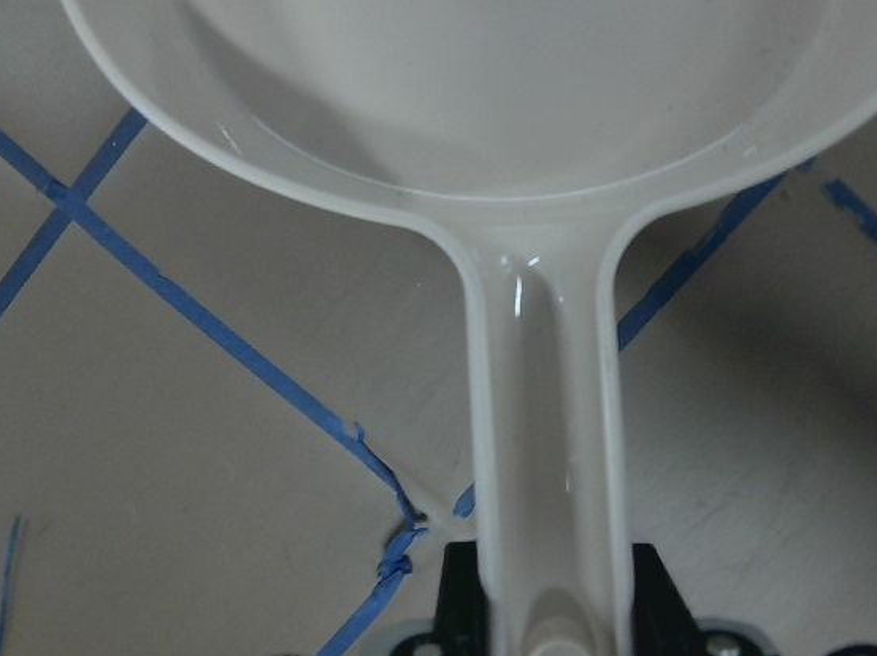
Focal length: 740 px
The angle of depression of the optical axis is 80 degrees.
